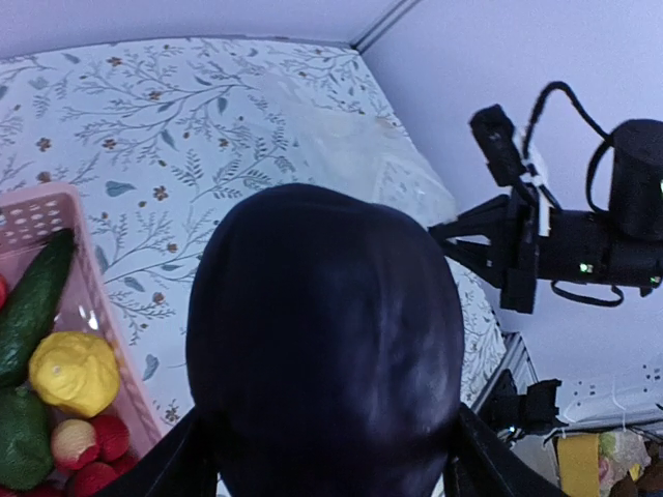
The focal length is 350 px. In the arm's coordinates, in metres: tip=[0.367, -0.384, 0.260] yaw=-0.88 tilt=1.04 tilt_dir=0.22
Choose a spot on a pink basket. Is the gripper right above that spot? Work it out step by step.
Pink basket: pixel (37, 211)
Spot straight below the gripper: (162, 394)
Error right in the picture ≈ -0.135 m
Error up in the picture ≈ 0.117 m
Picture right, in the arm's axes = (cos(yaw), sin(yaw)) = (cos(-0.88), sin(-0.88)) = (0.637, -0.771)
Picture up, in the arm's axes = (-sin(yaw), cos(yaw)) = (0.771, 0.637)
Move = error right × picture right + error up × picture up = -0.135 × (0.637, -0.771) + 0.117 × (0.771, 0.637) = (0.004, 0.179) m
Target = tip + move = (0.367, -0.384) + (0.004, 0.179) = (0.371, -0.205) m
Length of the move = √(0.004² + 0.179²) = 0.179 m
Lined up (within 0.02 m)? 0.179 ≥ 0.02, so no
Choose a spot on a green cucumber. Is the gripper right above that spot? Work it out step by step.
Green cucumber: pixel (28, 313)
Spot straight below the gripper: (162, 394)
Error right in the picture ≈ -0.126 m
Error up in the picture ≈ 0.043 m
Picture right, in the arm's axes = (cos(yaw), sin(yaw)) = (cos(-0.88), sin(-0.88)) = (0.637, -0.771)
Picture up, in the arm's axes = (-sin(yaw), cos(yaw)) = (0.771, 0.637)
Move = error right × picture right + error up × picture up = -0.126 × (0.637, -0.771) + 0.043 × (0.771, 0.637) = (-0.047, 0.125) m
Target = tip + move = (0.367, -0.384) + (-0.047, 0.125) = (0.320, -0.259) m
Length of the move = √((-0.047)² + 0.125²) = 0.134 m
Lined up (within 0.02 m)? 0.134 ≥ 0.02, so no
